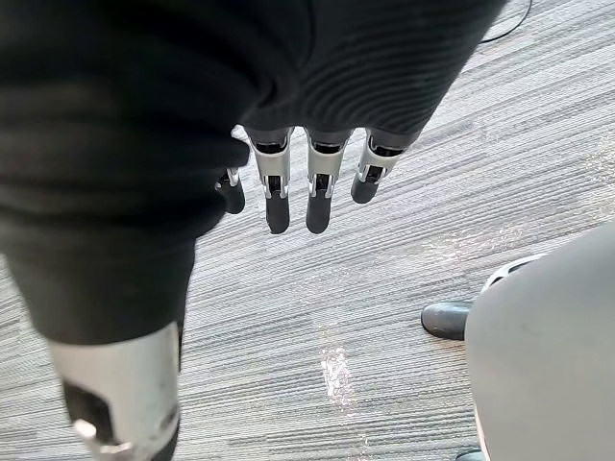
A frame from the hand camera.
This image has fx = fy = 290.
Which is the far one, the point at column 500, row 60 or the point at column 14, row 139?
The point at column 500, row 60.

Give the depth of the point at column 570, row 148 relative to the camera.
~49 centimeters.

How far away from the viewer does the point at column 85, row 228 sit?
~4 centimeters.

Distance of the point at column 158, row 429 from camera < 2 centimeters? Write 1 for yes and 0 for no.
0

Distance from camera: which is greater, the point at column 218, row 250 or the point at column 39, row 377?
The point at column 39, row 377.

